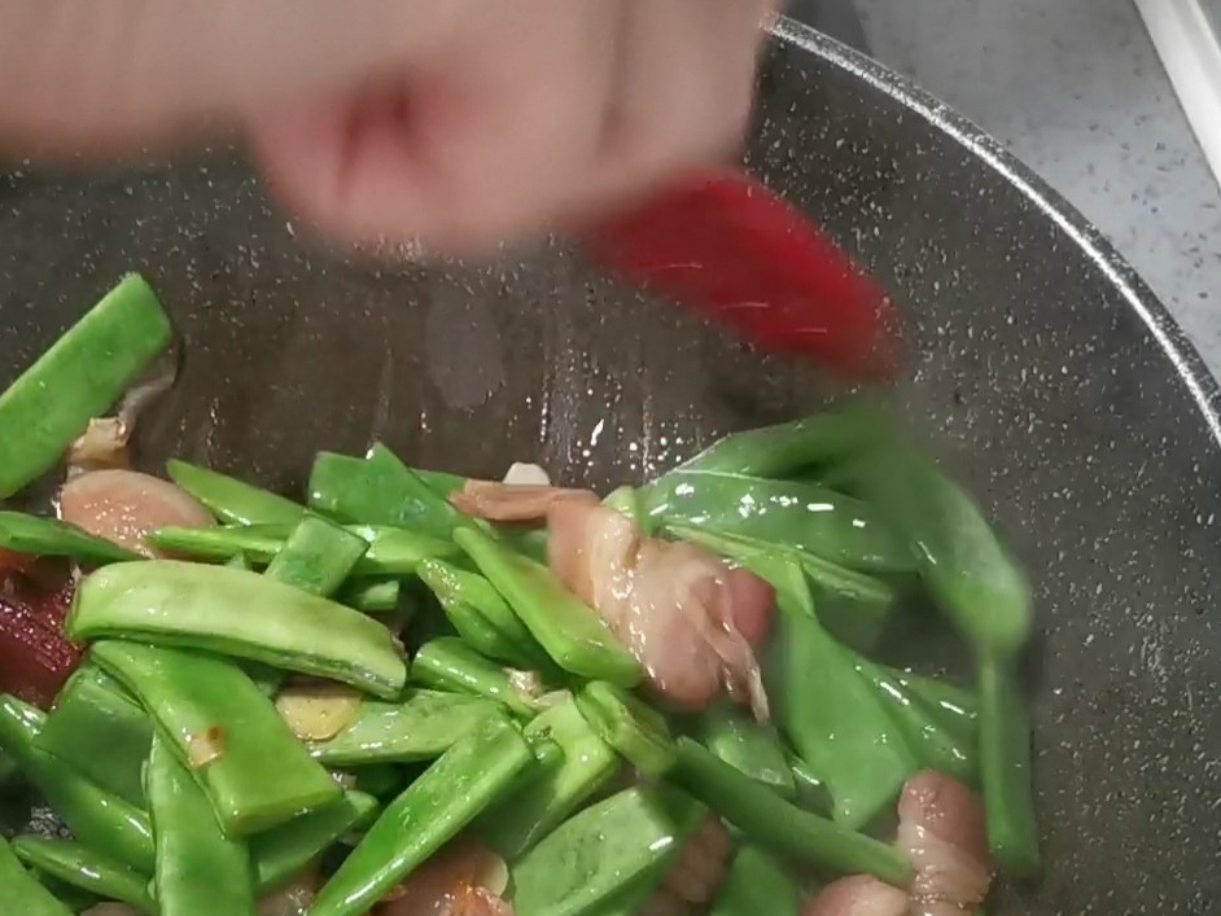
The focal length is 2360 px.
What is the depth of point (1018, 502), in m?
0.394
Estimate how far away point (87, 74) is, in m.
0.288
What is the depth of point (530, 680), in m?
0.380
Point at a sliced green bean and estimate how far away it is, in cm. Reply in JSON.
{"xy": [237, 619], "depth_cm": 37.2}
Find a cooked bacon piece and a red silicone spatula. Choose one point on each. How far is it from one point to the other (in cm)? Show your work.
Cooked bacon piece: pixel (666, 603), depth ≈ 37.9 cm
Red silicone spatula: pixel (753, 271), depth ≈ 38.8 cm
Offset across the image ≈ 5.7 cm
Depth offset = 38.8 - 37.9 = 0.9 cm
Distance = sqrt(offset across the image^2 + depth offset^2) = sqrt(5.7^2 + 0.9^2) = 5.8 cm
